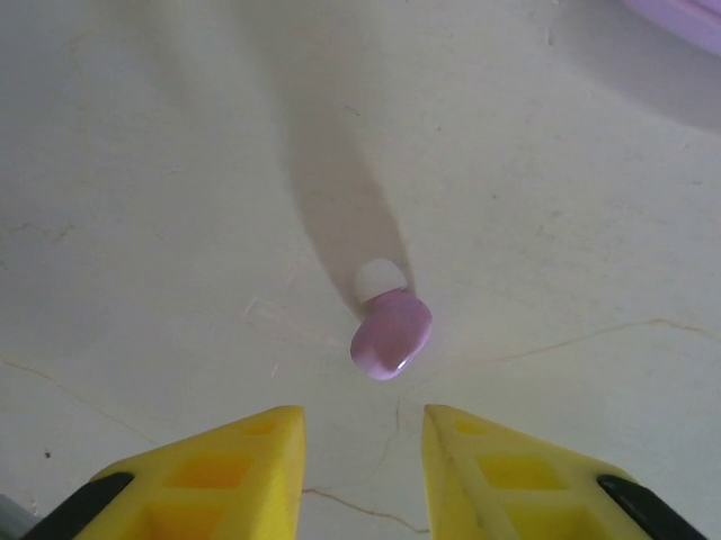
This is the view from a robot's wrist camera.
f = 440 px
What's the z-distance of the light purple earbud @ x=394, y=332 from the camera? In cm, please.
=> The depth is 10.0 cm.
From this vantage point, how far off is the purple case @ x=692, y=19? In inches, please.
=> Roughly 3.3 in.
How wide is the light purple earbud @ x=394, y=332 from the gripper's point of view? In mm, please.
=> Approximately 15 mm.
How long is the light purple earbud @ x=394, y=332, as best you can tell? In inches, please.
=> Maybe 1.0 in.
